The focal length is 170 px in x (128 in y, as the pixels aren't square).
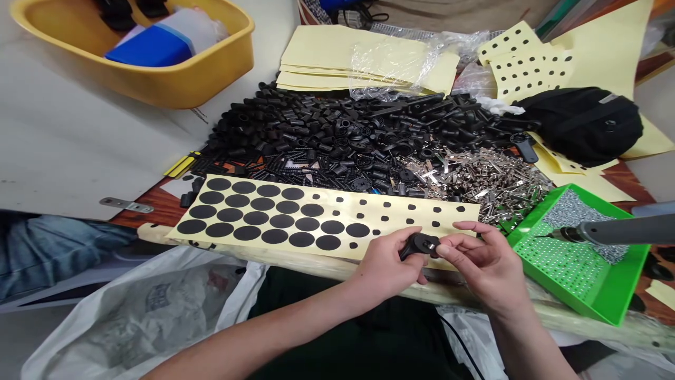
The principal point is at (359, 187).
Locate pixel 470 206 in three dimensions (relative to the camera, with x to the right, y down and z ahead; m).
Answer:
(0.185, 0.041, 0.278)

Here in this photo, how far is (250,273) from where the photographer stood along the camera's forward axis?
385 mm

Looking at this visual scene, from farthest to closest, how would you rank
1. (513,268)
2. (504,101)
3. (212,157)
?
(504,101) → (212,157) → (513,268)

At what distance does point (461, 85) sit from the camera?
18.07 inches

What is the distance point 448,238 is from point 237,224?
322mm

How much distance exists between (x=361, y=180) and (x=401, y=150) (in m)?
0.128

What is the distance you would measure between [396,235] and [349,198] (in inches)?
4.65

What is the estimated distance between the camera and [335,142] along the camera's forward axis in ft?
1.146

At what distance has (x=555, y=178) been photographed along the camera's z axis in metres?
0.389

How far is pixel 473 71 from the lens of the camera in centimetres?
44.1

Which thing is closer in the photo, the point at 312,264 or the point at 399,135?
the point at 312,264

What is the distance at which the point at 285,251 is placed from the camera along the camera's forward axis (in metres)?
0.252

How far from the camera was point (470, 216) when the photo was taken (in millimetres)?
277

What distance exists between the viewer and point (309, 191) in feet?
0.984

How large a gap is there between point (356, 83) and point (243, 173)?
0.402 metres

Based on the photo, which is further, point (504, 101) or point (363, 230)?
point (504, 101)

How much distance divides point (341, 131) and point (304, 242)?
29.7 centimetres

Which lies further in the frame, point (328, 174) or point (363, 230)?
point (328, 174)

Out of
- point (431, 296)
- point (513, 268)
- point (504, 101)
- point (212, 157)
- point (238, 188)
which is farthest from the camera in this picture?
point (504, 101)

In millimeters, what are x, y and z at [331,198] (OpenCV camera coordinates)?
(-50, 23, 299)

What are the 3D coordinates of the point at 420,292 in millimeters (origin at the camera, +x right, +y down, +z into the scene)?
(85, 193, 232)

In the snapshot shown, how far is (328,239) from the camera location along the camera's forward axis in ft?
0.885

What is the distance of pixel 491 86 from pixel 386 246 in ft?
1.988
